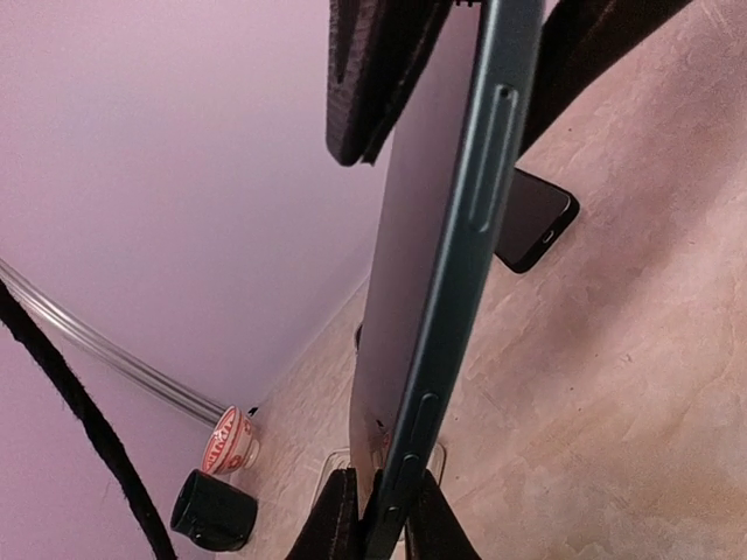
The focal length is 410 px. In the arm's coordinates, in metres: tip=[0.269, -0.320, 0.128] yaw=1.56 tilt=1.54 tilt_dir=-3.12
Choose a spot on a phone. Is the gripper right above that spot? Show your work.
Phone: pixel (540, 210)
Spot straight below the gripper: (593, 556)
Gap right in the image ≈ 0.079 m (as if seen from straight overhead; perspective puts the point's pixel left of the landing spot)
Gap up in the image ≈ 0.230 m
Image right, in the arm's axes = (cos(yaw), sin(yaw)) = (cos(1.56), sin(1.56)) = (0.011, 1.000)
Image up, in the arm's axes = (-sin(yaw), cos(yaw)) = (-1.000, 0.011)
Move = gap right * image right + gap up * image up = 0.079 * (0.011, 1.000) + 0.230 * (-1.000, 0.011) = (-0.229, 0.082) m
Goal = tip + move = (0.269, -0.320) + (-0.229, 0.082) = (0.040, -0.238) m
Length of the move = sqrt((-0.229)^2 + 0.082^2) = 0.243 m
Lined up (within 0.02 m)? 0.243 >= 0.02, so no
